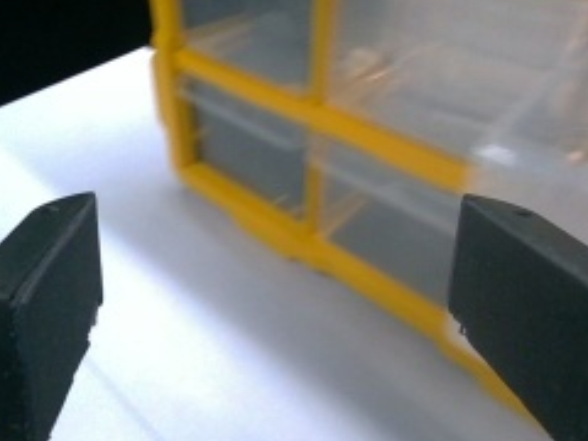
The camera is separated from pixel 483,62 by 22.3cm.
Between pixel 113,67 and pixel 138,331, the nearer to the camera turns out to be pixel 138,331.
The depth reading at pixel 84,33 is 79.6cm.
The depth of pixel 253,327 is 32.7cm.
